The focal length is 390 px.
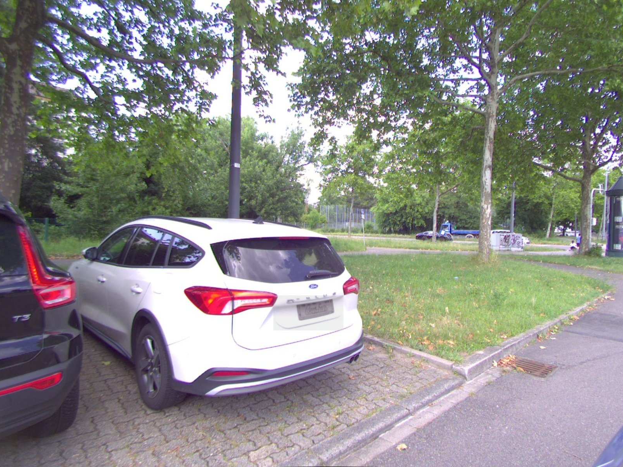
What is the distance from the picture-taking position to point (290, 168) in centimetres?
2803

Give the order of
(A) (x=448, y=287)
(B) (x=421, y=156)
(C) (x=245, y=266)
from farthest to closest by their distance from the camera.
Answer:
1. (B) (x=421, y=156)
2. (A) (x=448, y=287)
3. (C) (x=245, y=266)

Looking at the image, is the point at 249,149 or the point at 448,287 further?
the point at 249,149

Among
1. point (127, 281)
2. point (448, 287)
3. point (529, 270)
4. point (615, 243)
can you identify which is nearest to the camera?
point (127, 281)

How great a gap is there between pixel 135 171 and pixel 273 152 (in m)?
10.3

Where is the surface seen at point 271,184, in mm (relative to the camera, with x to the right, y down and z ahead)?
(-2609, -3142, 25873)

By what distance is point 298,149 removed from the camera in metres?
27.3

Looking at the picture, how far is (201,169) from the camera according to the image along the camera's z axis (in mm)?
27119

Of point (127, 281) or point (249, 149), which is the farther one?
point (249, 149)

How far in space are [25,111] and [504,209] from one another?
70092mm

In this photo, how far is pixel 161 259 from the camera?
339 cm

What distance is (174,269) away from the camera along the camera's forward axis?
3.20m

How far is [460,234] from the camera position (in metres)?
55.4

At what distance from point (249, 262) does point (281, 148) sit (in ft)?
82.1

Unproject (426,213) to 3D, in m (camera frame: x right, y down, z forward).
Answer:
(19.04, -3.18, 62.78)

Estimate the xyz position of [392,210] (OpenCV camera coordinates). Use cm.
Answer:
(1350, -365, 6362)

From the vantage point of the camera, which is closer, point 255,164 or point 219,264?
point 219,264

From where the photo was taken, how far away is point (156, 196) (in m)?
22.6

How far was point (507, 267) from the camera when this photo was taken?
11789mm

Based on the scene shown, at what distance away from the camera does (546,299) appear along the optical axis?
23.0 feet

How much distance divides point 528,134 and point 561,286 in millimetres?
15361

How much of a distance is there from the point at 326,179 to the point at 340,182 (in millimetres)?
3845

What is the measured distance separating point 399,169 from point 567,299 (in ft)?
94.7
